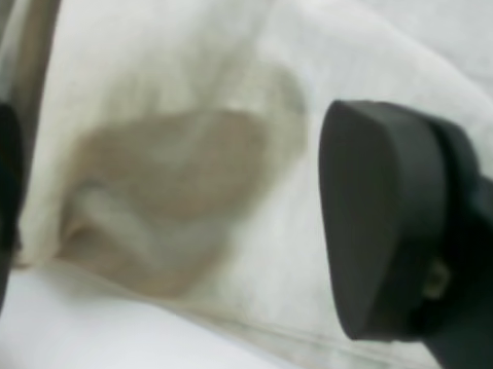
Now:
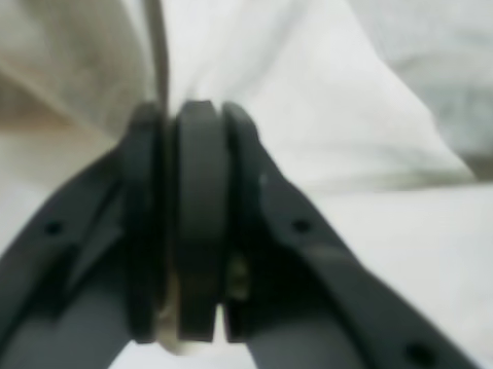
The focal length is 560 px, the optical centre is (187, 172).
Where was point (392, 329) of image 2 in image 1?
on the gripper
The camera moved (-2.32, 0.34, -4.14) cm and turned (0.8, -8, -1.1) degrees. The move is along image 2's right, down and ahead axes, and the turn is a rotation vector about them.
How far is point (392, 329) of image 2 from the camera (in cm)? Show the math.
Match in image 1: it moves with the camera, so can't triangulate
Depth: about 6.6 cm
